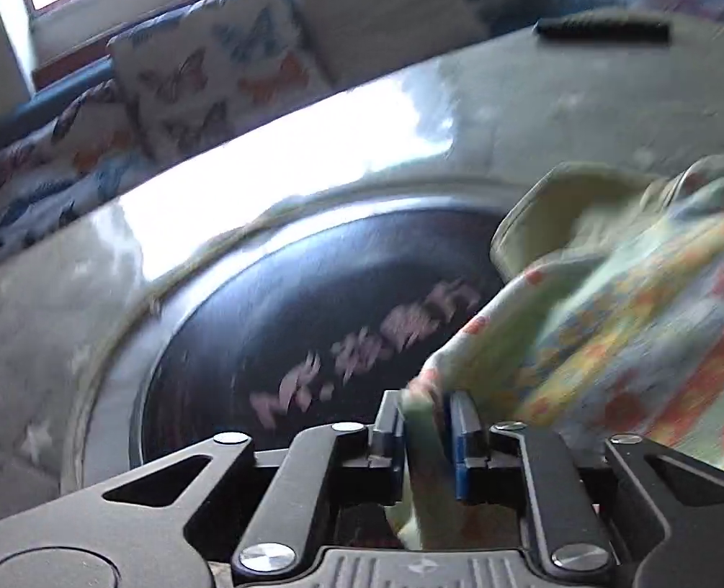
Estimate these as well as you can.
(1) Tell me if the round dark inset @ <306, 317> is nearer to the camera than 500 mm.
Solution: yes
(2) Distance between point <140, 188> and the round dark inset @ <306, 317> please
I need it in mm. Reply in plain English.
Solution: The vector from point <140, 188> to the round dark inset @ <306, 317> has a length of 296 mm.
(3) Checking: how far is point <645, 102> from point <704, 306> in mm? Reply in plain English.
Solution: A string stretched from point <645, 102> to point <704, 306> would measure 270 mm.
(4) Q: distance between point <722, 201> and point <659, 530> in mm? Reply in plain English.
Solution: Taking depth into account, point <722, 201> and point <659, 530> are 191 mm apart.
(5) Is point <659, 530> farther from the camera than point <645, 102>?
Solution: no
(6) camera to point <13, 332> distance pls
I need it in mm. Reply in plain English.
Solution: The photo places point <13, 332> at a depth of 328 mm.
